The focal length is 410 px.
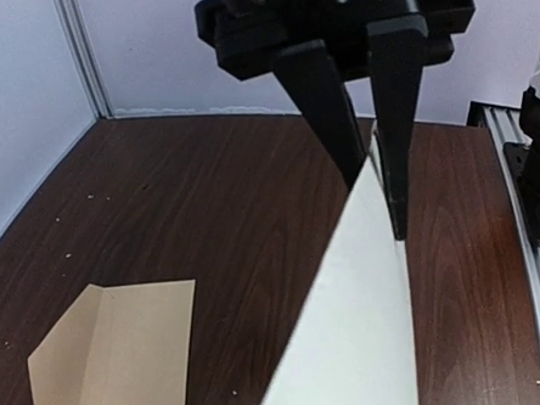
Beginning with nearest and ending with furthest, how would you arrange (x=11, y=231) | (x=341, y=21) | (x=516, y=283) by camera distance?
(x=341, y=21), (x=516, y=283), (x=11, y=231)

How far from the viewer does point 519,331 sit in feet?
1.051

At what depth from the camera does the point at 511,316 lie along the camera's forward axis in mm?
334

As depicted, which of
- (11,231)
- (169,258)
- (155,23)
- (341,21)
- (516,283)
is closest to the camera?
(341,21)

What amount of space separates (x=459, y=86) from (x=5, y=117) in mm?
737

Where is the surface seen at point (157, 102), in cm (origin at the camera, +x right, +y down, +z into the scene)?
(-21.9, -19.4, 76.3)

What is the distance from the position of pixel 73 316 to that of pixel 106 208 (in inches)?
7.37

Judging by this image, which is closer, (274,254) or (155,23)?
(274,254)

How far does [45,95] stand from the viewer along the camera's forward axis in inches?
25.36

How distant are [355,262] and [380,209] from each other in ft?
0.138

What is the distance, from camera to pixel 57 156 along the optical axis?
27.01 inches

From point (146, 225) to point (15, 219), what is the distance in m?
0.251

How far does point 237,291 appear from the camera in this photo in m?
0.406

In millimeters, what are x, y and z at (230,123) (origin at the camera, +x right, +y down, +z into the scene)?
(-65, -128, 655)

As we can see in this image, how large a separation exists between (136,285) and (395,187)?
0.361 metres

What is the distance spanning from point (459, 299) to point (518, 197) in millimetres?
186

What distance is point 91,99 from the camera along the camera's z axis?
0.763 meters

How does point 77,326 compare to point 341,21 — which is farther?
point 77,326

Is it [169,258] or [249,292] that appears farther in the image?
[169,258]

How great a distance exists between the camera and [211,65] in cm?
68.8

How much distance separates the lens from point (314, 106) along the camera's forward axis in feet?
0.432

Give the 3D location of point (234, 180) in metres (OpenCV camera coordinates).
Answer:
(-0.047, -0.029, 0.540)

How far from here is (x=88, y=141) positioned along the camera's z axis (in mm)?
695
